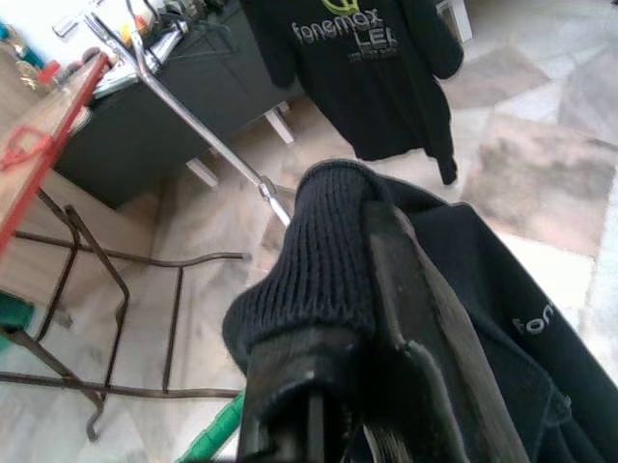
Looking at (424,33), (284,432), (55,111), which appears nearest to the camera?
(284,432)

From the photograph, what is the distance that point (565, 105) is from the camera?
102.5cm

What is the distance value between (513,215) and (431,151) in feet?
0.820

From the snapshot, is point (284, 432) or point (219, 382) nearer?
point (284, 432)

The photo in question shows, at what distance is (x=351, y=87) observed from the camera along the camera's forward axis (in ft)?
2.832

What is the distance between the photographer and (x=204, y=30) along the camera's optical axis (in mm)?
1166

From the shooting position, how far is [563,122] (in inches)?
39.37

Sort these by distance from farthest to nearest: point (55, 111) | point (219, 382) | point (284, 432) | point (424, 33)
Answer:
1. point (219, 382)
2. point (55, 111)
3. point (424, 33)
4. point (284, 432)

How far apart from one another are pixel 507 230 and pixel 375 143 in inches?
14.97

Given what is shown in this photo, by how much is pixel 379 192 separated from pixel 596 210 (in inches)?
38.47

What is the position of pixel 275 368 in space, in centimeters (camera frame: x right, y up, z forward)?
(-0.6, -2.4, 6.8)

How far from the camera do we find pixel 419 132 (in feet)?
2.899

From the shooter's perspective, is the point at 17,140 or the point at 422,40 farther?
the point at 17,140

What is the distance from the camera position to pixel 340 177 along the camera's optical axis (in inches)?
3.19

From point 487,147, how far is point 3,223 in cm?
109.6

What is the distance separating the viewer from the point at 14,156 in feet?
2.677

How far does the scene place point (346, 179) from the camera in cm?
8.0

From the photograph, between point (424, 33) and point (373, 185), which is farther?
point (424, 33)

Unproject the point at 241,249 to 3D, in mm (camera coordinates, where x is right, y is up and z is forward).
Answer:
(-240, -75, 1389)

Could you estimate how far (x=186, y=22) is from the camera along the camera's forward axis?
1216mm

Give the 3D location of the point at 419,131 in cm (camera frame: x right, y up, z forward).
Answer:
(24.8, 21.8, 88.2)

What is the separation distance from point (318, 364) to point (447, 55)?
0.725 meters

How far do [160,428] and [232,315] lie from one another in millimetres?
1290
